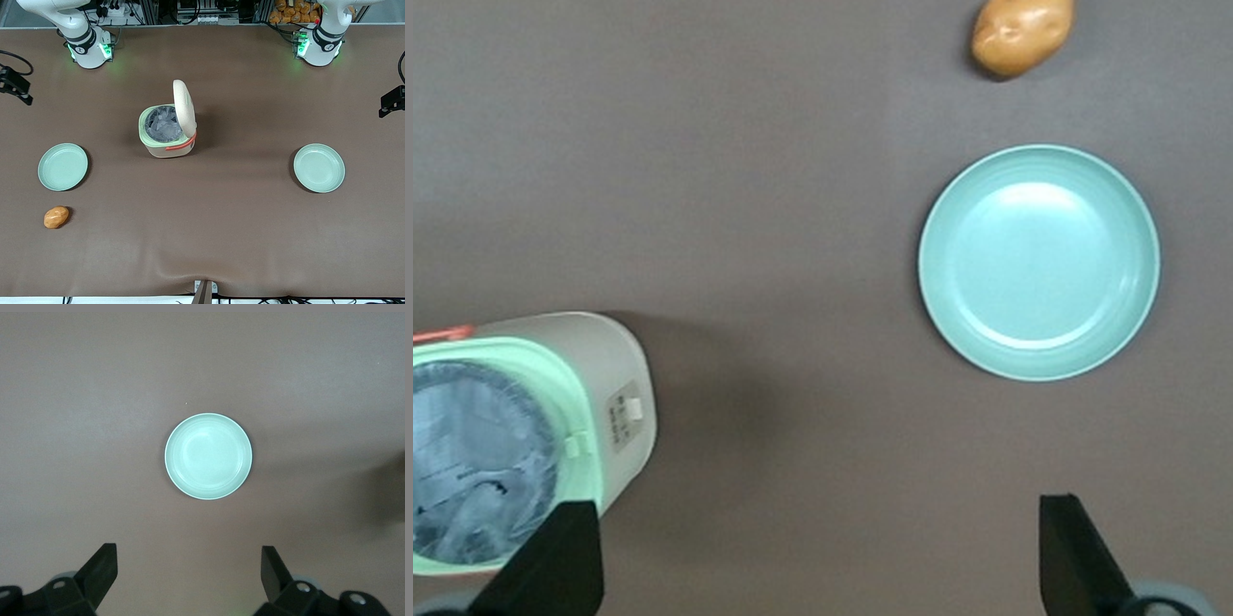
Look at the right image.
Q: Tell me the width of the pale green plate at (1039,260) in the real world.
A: 0.204 metres.
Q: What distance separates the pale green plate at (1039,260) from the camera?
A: 0.631 metres.
